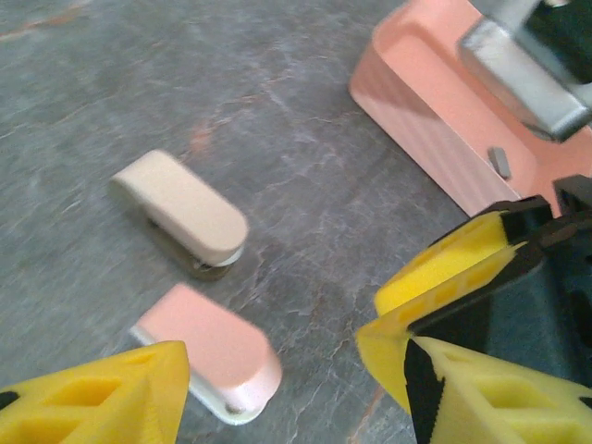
Question: distance gripper fingertips→the pink tray at x=416, y=102 in millimetres? Format: JSON
Answer: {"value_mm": 186}

